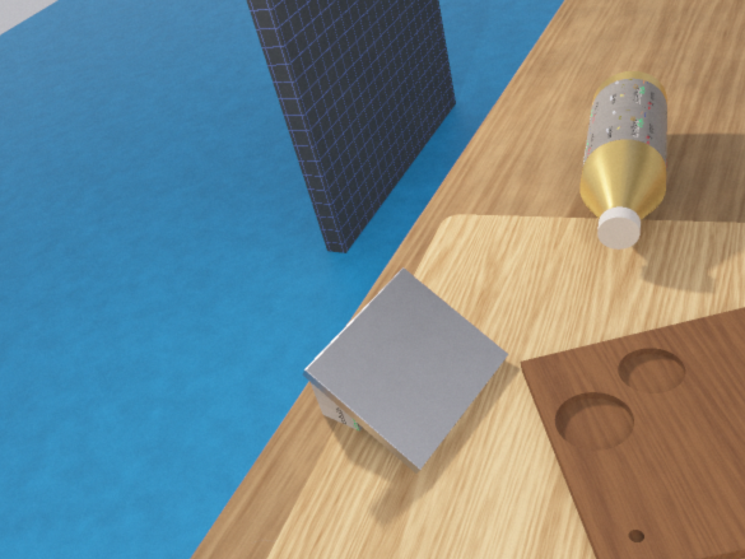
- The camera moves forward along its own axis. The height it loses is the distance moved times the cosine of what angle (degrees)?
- 53°.
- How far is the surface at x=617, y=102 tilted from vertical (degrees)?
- 77°.
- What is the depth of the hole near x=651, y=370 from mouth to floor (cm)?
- 0.6 cm.
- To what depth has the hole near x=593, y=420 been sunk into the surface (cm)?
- 0.6 cm.
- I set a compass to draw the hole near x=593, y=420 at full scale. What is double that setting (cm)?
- 4.7 cm.
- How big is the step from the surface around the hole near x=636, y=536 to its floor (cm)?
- 0.4 cm.
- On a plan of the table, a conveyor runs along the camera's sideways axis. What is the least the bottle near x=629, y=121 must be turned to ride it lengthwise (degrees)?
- 74°.
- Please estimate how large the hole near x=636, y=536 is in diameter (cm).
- 0.8 cm.
